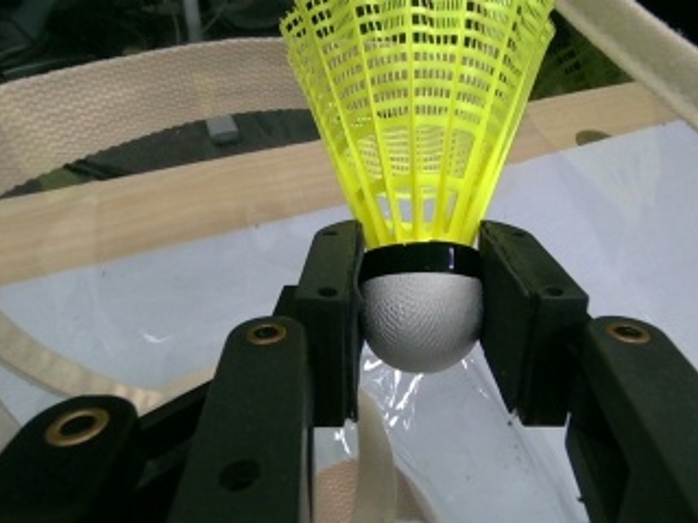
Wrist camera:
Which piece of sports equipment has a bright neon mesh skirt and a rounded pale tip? It is a badminton shuttlecock.
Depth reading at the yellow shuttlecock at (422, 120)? From where the picture was taken, the yellow shuttlecock at (422, 120) is about 3.5 inches away.
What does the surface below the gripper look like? It is a pale, whitish surface with shiny, clear plastic-like patches and a light wooden strip along its far edge.
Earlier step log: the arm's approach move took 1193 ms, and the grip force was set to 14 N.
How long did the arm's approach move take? 1193 ms
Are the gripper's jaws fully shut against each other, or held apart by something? The jaws are held partly open, closed around an object between them.
